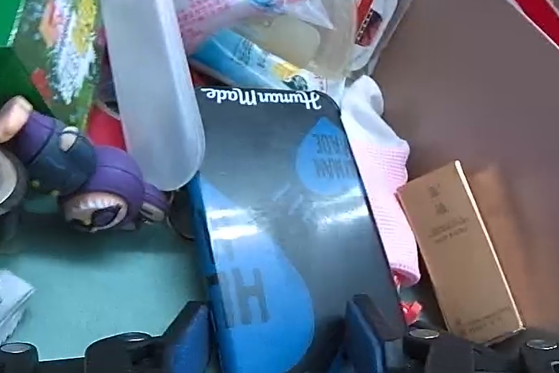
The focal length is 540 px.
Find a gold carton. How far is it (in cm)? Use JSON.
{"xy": [462, 252], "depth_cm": 22.2}
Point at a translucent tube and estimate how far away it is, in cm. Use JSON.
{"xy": [143, 15], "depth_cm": 18.2}
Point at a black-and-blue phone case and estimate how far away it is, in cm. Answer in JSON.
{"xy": [279, 202], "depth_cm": 18.5}
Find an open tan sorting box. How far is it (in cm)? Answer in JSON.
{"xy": [509, 73], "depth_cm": 23.3}
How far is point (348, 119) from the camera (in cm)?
27.4
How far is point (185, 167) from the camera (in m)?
0.178
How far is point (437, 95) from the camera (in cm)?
27.2
